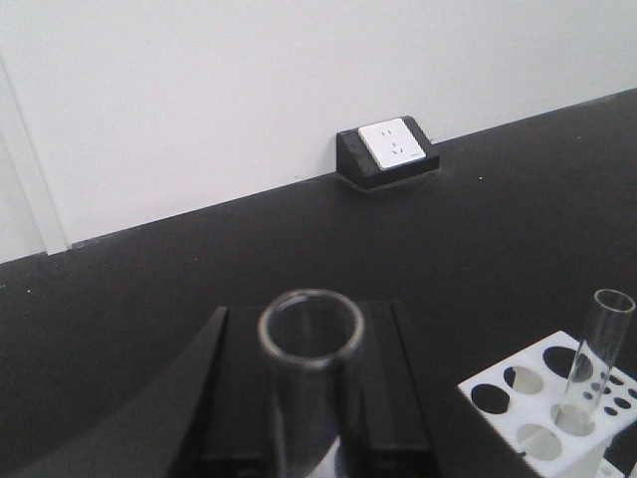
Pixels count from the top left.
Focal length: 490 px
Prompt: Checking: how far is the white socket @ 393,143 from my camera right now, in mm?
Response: 789 mm

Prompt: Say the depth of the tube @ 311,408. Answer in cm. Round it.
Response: 8 cm

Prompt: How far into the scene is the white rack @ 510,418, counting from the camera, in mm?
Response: 288 mm

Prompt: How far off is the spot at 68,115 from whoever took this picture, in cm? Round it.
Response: 60 cm

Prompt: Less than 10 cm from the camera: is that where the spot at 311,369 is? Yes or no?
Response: yes

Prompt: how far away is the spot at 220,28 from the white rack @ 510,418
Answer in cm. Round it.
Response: 55 cm

